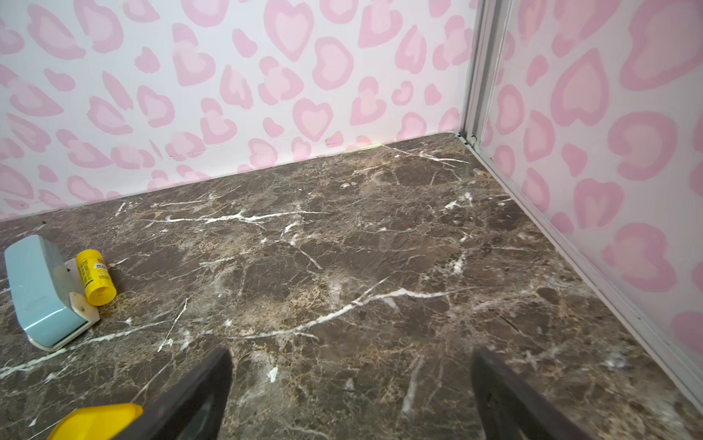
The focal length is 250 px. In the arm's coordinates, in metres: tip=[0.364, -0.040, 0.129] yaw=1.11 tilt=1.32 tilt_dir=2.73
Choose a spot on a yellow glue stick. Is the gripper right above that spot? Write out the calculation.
Yellow glue stick: at (101, 292)
Where the gripper would land: (380, 435)
Gap right in the image: about -0.318 m
Gap up in the image: about 0.125 m
Image right, in the arm's axes = (cos(yaw), sin(yaw)) = (cos(1.11), sin(1.11)) = (0.445, 0.896)
Image up, in the arm's axes = (-sin(yaw), cos(yaw)) = (-0.896, 0.445)
Move = gap right * image right + gap up * image up = -0.318 * (0.445, 0.896) + 0.125 * (-0.896, 0.445) = (-0.254, -0.229) m
Goal = tip + move = (0.364, -0.040) + (-0.254, -0.229) = (0.110, -0.269) m
Length of the move = sqrt((-0.254)^2 + (-0.229)^2) = 0.342 m
Lined up (within 0.02 m)? 0.342 >= 0.02, so no
